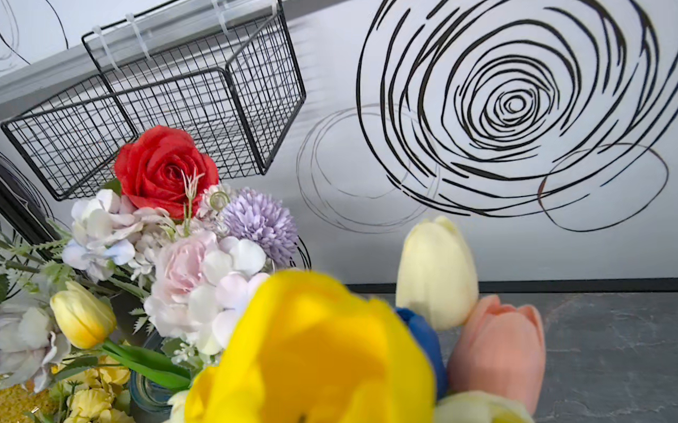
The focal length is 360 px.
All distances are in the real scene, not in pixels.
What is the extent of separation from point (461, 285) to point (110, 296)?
261 mm

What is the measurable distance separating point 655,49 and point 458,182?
20.9 centimetres

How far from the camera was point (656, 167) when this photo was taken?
435mm

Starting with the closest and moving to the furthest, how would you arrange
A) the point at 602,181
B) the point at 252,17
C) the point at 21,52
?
the point at 252,17, the point at 602,181, the point at 21,52

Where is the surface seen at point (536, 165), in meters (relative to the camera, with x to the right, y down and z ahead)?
(0.235, -0.050, 0.460)

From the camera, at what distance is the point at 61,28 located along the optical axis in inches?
18.34

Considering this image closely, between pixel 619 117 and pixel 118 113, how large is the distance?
59.7cm

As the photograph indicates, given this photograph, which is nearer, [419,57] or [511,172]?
[419,57]

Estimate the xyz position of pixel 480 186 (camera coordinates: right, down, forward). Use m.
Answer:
(0.182, -0.028, 0.490)

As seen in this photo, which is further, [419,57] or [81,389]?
[81,389]

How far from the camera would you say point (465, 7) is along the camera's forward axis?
15.13 inches

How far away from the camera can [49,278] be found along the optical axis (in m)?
0.241

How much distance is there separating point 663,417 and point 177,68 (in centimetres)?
63.0

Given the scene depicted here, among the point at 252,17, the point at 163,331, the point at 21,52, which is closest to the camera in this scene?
the point at 163,331

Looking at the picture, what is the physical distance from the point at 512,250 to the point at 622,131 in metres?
0.179

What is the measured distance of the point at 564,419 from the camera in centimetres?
38.3

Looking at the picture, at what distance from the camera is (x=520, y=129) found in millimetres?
442

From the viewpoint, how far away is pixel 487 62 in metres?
0.410

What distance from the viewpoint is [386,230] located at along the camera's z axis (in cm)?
55.9

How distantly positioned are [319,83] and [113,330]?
0.340 metres

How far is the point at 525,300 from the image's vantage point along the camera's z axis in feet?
1.650

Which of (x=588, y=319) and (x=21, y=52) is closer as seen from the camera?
(x=588, y=319)

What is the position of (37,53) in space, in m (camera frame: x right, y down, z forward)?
(-0.438, -0.214, 0.496)
